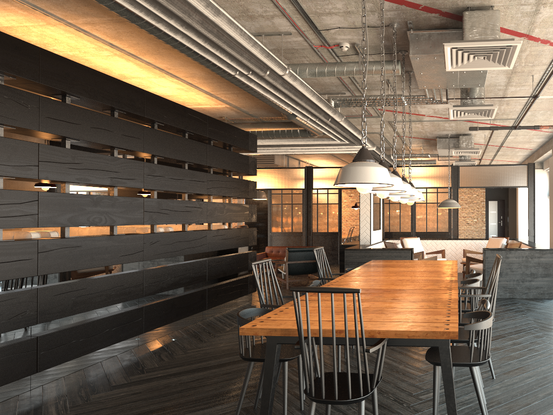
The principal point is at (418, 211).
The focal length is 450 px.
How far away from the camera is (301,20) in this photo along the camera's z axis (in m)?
3.95

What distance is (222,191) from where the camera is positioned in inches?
253

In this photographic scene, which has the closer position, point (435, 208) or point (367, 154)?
point (367, 154)

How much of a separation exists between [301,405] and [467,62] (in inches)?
120

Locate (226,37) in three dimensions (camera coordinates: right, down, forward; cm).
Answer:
(-148, -134, 344)

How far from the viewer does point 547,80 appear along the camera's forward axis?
458 centimetres

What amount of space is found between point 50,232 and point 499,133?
7528 millimetres

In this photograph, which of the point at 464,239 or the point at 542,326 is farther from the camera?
the point at 464,239

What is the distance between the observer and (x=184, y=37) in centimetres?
342

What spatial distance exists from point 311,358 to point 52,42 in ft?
14.7

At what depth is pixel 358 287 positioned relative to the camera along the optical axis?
3.71 m

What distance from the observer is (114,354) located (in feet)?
14.6

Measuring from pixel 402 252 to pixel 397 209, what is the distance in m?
5.37

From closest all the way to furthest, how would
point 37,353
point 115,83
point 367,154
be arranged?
point 367,154, point 37,353, point 115,83

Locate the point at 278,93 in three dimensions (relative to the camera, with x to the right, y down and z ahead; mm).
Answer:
(-1543, -1299, 4936)

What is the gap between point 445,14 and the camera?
384cm

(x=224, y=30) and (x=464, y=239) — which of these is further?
(x=464, y=239)

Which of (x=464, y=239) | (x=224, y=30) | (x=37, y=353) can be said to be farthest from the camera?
(x=464, y=239)

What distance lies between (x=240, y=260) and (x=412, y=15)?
4771 mm

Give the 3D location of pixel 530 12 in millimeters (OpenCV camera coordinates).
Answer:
(944, -1694, 3821)

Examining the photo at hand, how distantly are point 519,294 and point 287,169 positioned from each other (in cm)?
748

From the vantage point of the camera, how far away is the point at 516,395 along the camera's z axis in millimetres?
3439

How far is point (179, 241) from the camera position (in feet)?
17.8
